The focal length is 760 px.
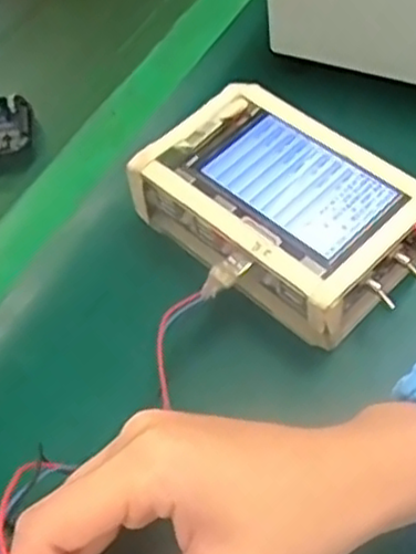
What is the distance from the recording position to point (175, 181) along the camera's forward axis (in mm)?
386

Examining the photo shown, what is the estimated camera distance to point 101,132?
0.474 m

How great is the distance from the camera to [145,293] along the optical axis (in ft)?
1.324

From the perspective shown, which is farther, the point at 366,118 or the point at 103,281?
the point at 366,118

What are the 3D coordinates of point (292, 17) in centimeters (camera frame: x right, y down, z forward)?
(4.9, -15.1, 44.6)

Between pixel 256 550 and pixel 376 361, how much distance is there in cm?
15.5

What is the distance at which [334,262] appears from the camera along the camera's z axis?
1.155 ft

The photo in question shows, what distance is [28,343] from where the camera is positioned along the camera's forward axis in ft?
1.291

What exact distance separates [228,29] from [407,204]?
19.8cm

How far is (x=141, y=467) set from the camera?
0.239 metres

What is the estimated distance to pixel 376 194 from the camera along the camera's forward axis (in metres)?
0.370

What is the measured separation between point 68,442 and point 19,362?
0.158 feet

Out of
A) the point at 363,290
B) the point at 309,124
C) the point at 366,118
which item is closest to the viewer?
the point at 363,290

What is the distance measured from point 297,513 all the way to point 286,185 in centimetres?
18.1

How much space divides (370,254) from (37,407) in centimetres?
18.0

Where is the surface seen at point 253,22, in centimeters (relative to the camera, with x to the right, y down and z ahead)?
(3.0, -16.3, 49.4)

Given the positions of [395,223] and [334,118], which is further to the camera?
[334,118]

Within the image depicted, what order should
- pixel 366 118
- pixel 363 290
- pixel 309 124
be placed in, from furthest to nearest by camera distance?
pixel 366 118 → pixel 309 124 → pixel 363 290

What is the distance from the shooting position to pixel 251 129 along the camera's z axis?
0.405 m

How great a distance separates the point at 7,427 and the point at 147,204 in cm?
13.4

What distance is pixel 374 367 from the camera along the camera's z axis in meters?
0.372

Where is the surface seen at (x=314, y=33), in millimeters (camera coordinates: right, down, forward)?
(63, -142, 448)

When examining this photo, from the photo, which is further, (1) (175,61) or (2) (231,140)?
(1) (175,61)
